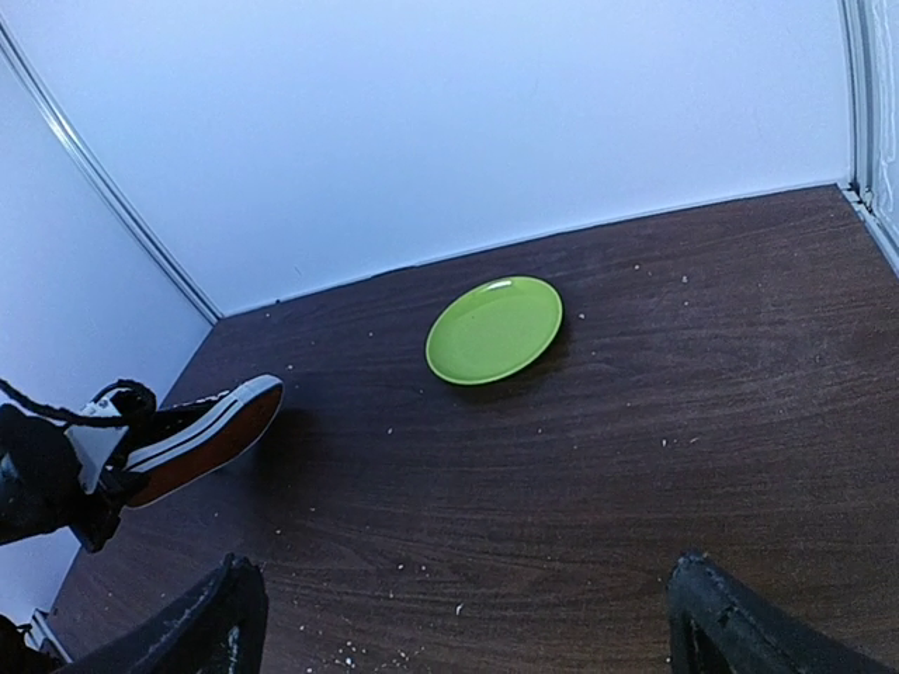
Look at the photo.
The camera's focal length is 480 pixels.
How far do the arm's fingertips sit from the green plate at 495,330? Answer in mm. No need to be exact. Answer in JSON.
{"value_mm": 415}
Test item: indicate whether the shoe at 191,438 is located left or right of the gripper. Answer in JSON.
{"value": "left"}
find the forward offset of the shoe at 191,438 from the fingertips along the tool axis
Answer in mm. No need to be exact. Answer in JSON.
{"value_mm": 293}
